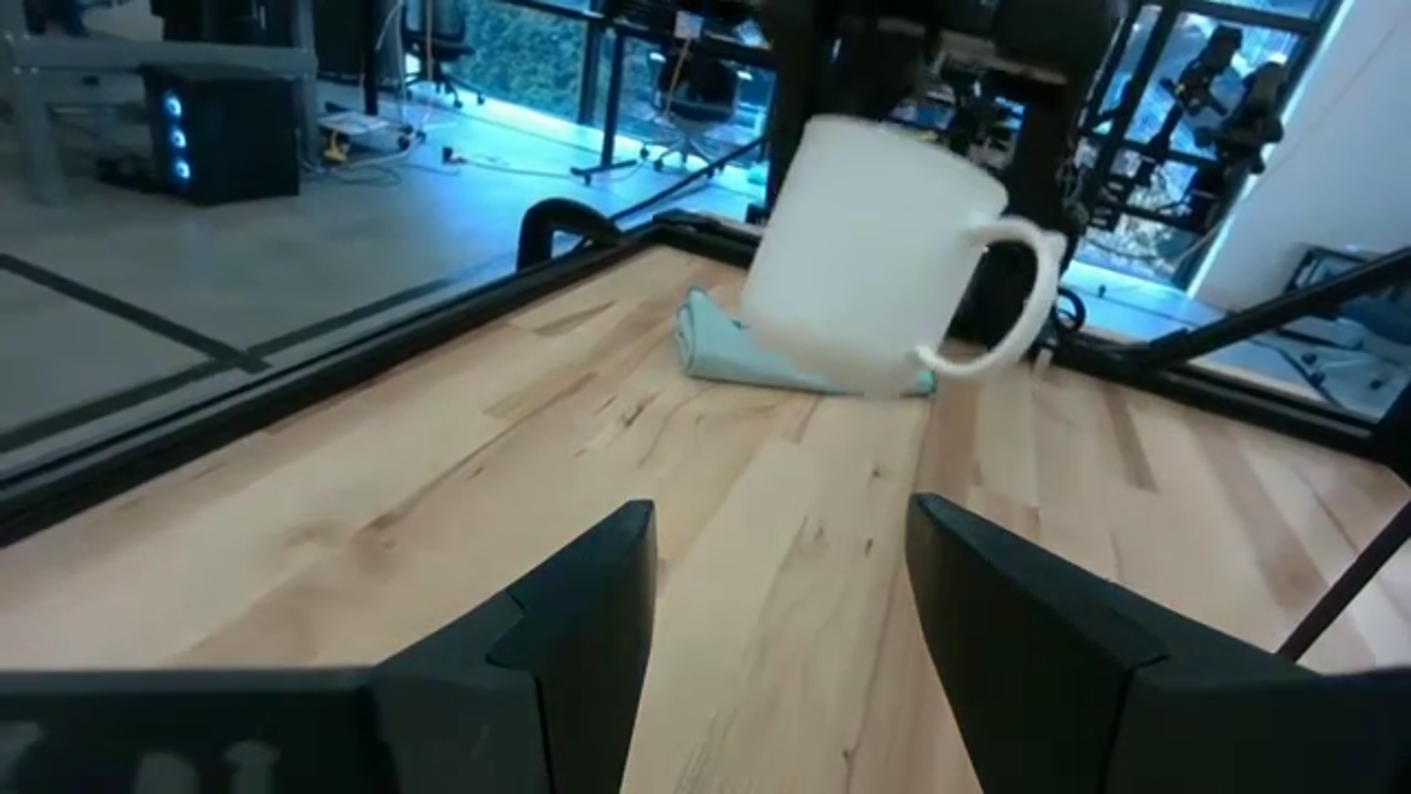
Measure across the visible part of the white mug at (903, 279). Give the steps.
Physical span ≈ 9.2 cm
Edge pixels: (858, 391), (953, 156)
Span in the image = √((953 − 858)² + (391 − 156)²) = 253 px
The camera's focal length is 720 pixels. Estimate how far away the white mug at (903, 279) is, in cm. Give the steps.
Distance = focal length × physical span / span in the image = 720 × 9.2 / 253 = 26.2 cm
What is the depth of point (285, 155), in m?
2.90
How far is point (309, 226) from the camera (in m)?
2.77
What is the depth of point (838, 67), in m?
0.28
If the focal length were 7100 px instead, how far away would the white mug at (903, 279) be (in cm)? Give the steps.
Distance = focal length × physical span / span in the image = 7100 × 9.2 / 253 = 258.2 cm
